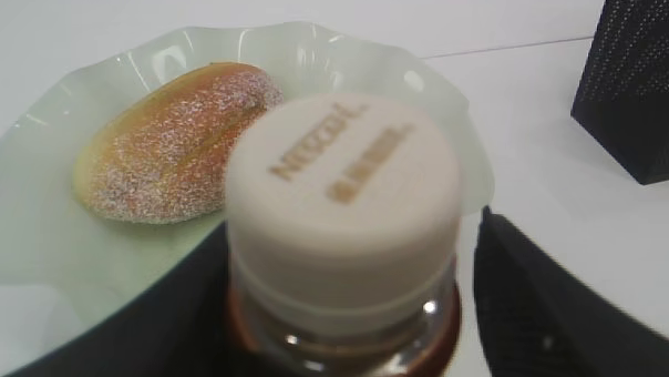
Please estimate how far the bread lies ahead of the gripper tips along its pointing axis. Answer in inches. Answer in JSON. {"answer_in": 4.6}
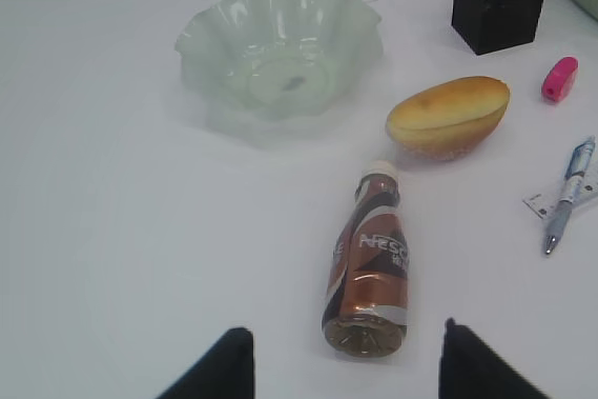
Please estimate how far the bread lies ahead of the gripper tips along its pointing axis. Answer in inches. Answer in JSON. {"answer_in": 13.7}
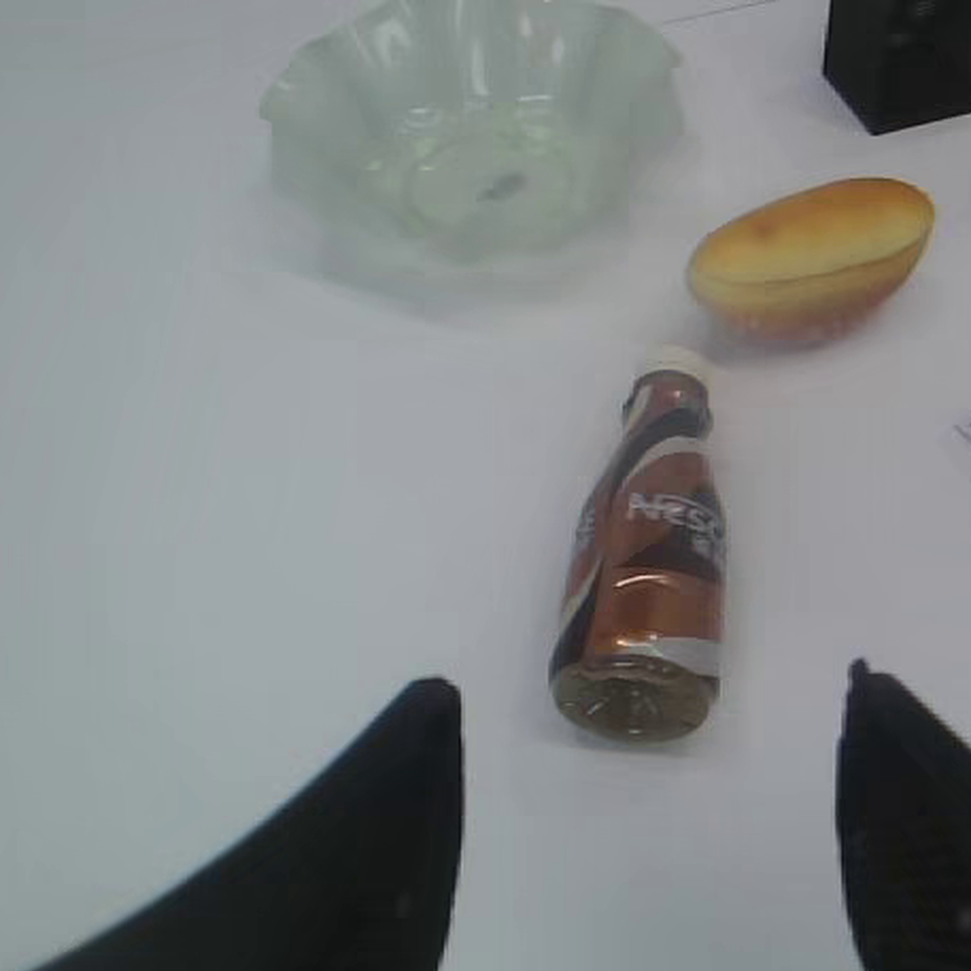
Please estimate how far the bread lies ahead of the gripper tips along its pointing axis. Answer in inches. Answer in JSON. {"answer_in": 13.8}
